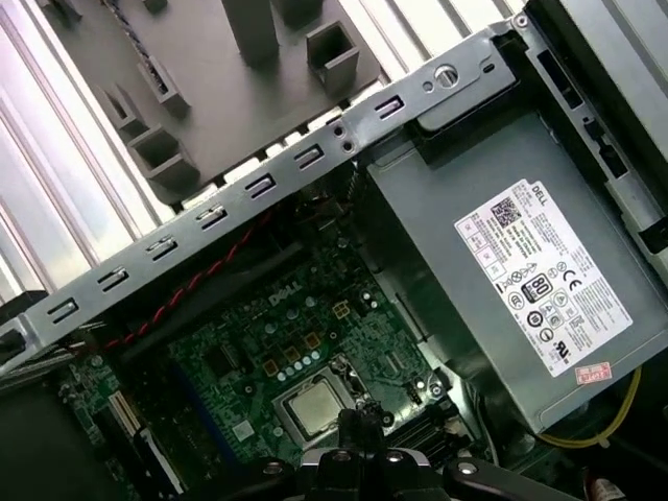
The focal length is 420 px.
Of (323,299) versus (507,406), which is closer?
(507,406)

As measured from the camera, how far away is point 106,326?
17.6 cm

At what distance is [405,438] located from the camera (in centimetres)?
30.6

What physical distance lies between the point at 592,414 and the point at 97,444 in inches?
14.88

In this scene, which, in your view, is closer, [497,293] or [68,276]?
[497,293]

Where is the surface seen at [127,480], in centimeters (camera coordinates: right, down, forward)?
(-15.1, 16.6, 30.3)

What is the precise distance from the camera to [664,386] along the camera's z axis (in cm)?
24.1

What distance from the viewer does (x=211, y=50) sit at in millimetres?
332

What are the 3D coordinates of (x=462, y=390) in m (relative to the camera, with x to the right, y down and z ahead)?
(0.102, 0.105, 0.321)

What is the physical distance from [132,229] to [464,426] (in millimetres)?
304

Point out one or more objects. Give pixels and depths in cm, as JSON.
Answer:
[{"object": "cpu", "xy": [315, 408], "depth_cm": 30.4}]

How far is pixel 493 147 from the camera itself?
17.7 cm

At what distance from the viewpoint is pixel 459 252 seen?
175mm

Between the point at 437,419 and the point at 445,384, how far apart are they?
0.028m

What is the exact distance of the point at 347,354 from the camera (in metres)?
0.312

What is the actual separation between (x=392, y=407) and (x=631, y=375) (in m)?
0.155

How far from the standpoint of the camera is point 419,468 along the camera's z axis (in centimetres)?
10.8

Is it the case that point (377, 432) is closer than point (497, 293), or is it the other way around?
point (377, 432)
